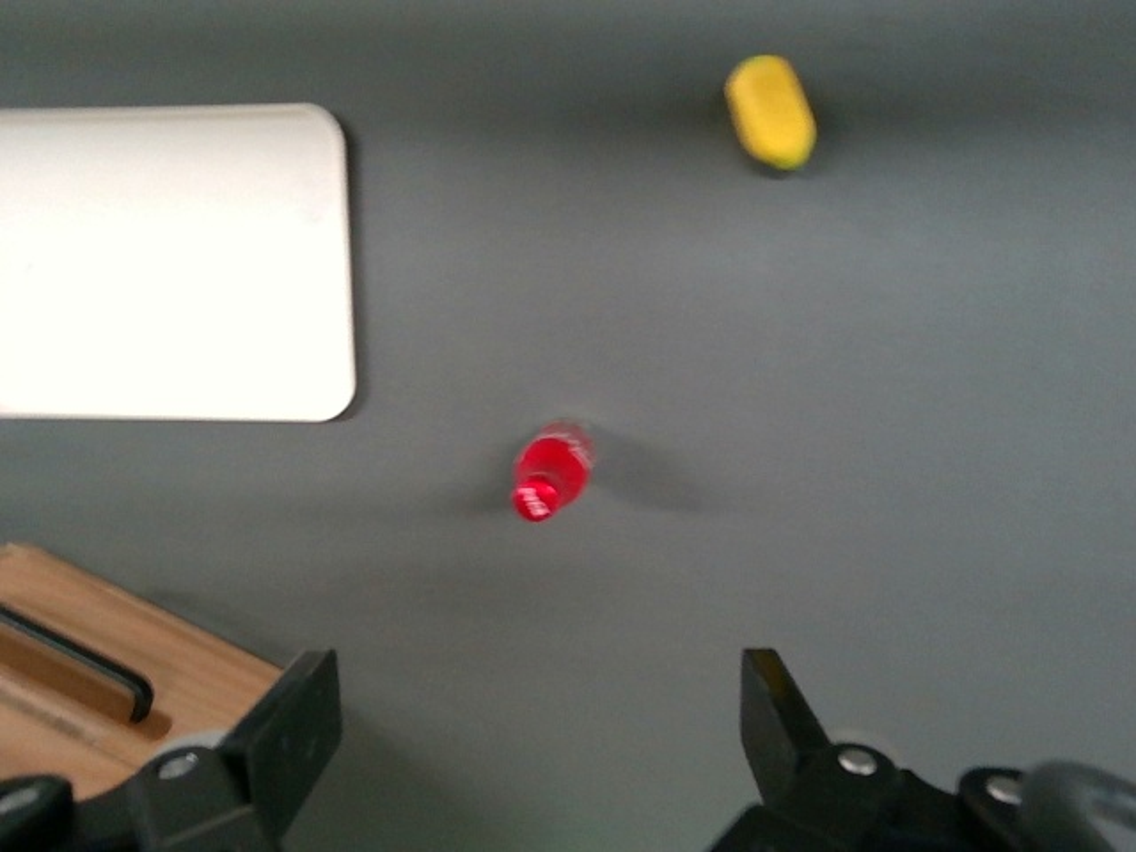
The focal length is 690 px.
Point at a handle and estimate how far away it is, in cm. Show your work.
Position in the image: (103, 666)
Edges: (24, 614), (149, 707)
Size in pixels = sqrt((149 - 24)^2 + (707 - 614)^2) = 156 px
Real size ≈ 12.9 cm
Distance from the camera = focal length * real size / size in pixels = 690 * 12.9 / 156 = 57.1 cm
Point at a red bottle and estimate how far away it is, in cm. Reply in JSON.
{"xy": [554, 465], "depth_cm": 46.8}
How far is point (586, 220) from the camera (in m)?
0.574
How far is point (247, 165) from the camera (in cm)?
58.7
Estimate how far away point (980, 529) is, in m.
0.589
